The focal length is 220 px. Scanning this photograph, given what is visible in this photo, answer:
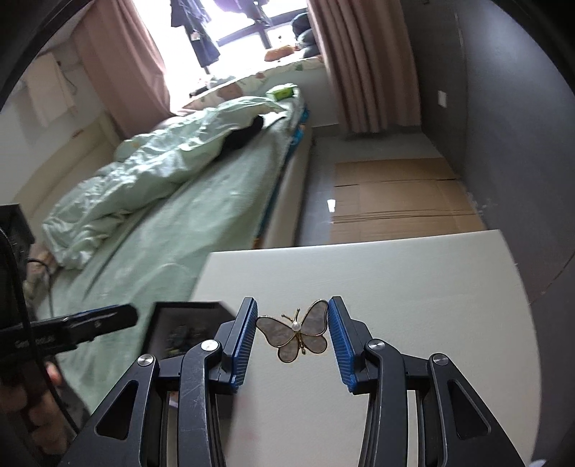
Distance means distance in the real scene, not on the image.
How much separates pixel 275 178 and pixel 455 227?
0.713 meters

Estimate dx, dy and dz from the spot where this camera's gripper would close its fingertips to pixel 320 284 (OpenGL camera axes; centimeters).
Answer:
(3.3, -0.6, -11.9)

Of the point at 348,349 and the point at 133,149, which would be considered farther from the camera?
the point at 133,149

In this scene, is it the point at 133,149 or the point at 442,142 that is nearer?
the point at 442,142

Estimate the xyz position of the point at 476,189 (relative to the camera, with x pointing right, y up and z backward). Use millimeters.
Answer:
(796, 247, -678)

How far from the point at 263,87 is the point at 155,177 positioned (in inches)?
46.50

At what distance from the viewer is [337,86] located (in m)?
1.094

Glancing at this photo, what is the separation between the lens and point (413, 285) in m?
0.209

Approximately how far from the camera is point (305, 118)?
1.141 meters

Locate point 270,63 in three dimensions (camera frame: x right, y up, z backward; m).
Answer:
(-0.185, 1.673, -1.493)

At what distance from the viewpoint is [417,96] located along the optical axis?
1.014 meters

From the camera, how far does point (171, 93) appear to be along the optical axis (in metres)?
1.259

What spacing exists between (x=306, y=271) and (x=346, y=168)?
1.055m

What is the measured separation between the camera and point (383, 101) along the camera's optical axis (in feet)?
3.590

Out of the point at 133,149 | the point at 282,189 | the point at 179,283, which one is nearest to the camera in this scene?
the point at 179,283

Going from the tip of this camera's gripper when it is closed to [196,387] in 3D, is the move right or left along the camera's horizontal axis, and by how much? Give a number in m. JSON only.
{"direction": "left", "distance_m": 0.031}

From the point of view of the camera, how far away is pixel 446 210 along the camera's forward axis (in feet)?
2.513

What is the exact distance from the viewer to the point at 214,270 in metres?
0.313

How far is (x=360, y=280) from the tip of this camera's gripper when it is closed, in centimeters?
13.0

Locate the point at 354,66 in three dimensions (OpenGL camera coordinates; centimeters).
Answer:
(38.2, 107.7, -95.4)

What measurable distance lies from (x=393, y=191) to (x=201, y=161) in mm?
825

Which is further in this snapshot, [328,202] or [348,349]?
[328,202]

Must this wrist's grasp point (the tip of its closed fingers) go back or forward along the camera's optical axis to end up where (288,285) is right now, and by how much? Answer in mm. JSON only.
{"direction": "forward", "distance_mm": 131}

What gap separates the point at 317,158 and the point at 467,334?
53.08 inches

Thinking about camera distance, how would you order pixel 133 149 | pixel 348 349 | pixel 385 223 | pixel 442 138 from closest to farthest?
pixel 348 349 < pixel 385 223 < pixel 442 138 < pixel 133 149

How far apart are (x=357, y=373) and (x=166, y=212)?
1.903 ft

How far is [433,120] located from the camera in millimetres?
972
